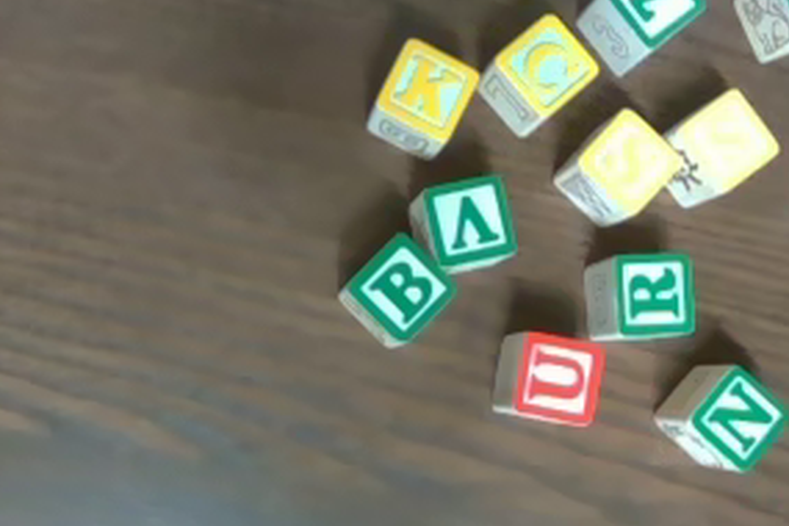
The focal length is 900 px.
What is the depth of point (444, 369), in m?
0.357
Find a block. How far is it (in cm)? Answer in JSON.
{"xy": [422, 103], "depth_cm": 33.1}
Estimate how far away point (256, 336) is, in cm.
35.3
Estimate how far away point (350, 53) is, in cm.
36.1
